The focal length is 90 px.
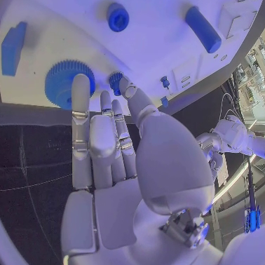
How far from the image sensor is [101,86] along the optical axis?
13.3 cm

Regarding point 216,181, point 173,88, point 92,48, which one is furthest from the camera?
point 216,181

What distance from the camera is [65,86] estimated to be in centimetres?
8.4

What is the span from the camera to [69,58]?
71 mm

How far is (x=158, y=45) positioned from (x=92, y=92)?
9.2 cm

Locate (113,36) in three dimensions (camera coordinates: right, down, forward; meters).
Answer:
(-0.018, -0.064, 0.062)

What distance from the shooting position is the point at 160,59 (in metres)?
0.11

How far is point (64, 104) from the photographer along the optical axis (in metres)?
0.10

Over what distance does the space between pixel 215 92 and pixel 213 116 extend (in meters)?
0.16

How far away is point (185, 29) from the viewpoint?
0.222 feet

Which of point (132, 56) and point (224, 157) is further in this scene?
point (224, 157)

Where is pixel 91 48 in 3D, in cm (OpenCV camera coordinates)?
(-4.3, -6.5, 7.4)

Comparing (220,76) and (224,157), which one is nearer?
(220,76)

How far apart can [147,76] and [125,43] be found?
0.293 ft

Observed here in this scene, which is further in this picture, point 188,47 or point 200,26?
point 188,47

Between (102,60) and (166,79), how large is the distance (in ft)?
0.43

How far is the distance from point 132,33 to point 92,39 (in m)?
0.04

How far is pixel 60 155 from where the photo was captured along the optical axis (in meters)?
0.56

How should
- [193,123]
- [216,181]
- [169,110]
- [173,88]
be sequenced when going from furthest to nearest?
[216,181]
[193,123]
[169,110]
[173,88]

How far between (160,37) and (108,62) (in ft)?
0.21

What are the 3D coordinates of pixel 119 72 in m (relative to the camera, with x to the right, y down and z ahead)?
(-0.019, -0.066, 0.119)

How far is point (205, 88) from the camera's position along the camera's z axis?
377 millimetres

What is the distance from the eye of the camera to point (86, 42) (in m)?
0.07
